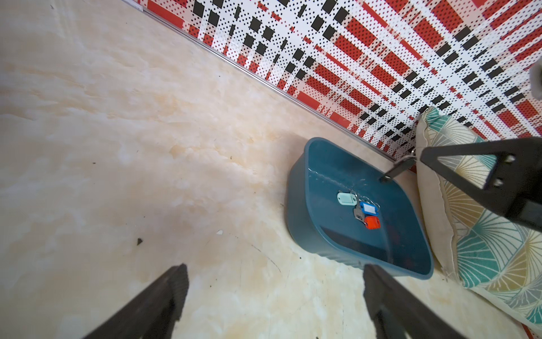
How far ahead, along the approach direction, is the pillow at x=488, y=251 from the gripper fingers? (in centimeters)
The gripper's remaining advance to be level with the pillow at x=488, y=251 is 15.4cm.
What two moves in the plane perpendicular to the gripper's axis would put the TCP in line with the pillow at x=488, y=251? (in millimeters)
To center the pillow at x=488, y=251 on the tool axis, the gripper moves 347mm right and 164mm down.
